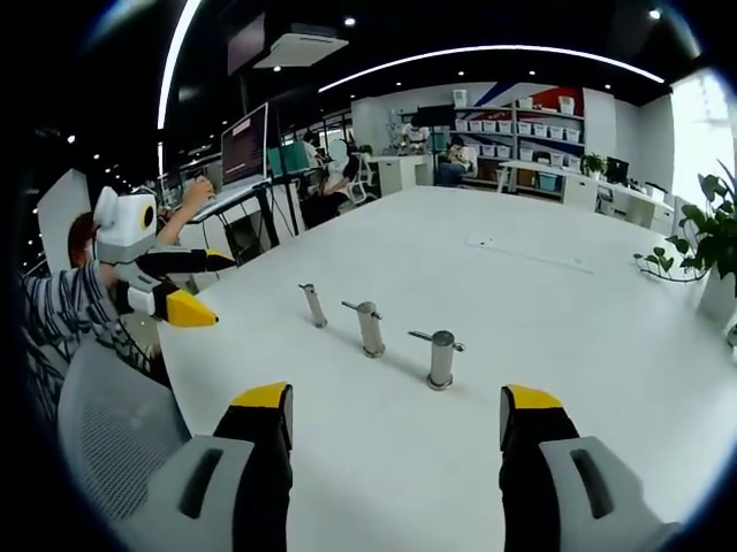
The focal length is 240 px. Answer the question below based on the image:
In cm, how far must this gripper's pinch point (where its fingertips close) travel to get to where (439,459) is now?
10.0

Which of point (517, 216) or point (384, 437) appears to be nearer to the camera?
point (384, 437)

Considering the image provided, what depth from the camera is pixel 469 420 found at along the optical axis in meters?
0.18

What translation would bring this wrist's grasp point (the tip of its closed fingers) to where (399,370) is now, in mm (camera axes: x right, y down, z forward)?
(12, 34, 122)

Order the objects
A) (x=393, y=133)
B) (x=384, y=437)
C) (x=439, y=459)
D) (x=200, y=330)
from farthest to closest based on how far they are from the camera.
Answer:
1. (x=393, y=133)
2. (x=200, y=330)
3. (x=384, y=437)
4. (x=439, y=459)

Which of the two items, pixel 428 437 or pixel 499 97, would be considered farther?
pixel 499 97

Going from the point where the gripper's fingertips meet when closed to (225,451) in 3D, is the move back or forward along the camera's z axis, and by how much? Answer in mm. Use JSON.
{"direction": "back", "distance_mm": 77}

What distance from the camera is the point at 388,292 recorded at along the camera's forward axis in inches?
14.72

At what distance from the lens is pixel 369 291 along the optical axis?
0.38m

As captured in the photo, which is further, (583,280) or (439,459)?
(583,280)

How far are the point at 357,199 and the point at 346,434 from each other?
261.6cm

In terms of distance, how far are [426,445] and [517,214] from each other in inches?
28.37

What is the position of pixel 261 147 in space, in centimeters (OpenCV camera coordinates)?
(-35.0, -38.3, 56.0)

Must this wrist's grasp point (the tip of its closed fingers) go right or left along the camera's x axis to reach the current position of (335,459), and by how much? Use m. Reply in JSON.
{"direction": "left", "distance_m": 0.045}

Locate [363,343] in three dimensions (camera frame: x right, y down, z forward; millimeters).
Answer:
(-25, 75, 287)

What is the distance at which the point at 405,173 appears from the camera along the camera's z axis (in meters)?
3.29

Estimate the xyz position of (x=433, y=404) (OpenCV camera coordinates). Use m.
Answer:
(0.047, 0.117, 0.207)

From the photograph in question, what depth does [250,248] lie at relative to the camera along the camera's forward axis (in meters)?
2.24

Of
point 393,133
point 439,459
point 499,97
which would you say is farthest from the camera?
point 393,133

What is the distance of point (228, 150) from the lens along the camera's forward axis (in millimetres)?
661

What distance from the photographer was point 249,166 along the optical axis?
2.012 ft

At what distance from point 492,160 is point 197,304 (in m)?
5.39

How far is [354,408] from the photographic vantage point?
210 millimetres

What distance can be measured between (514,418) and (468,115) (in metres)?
5.87

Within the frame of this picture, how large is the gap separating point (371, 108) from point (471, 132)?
2.59 meters

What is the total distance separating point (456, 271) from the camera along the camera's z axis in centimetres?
40.8

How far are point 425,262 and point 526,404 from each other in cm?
37.8
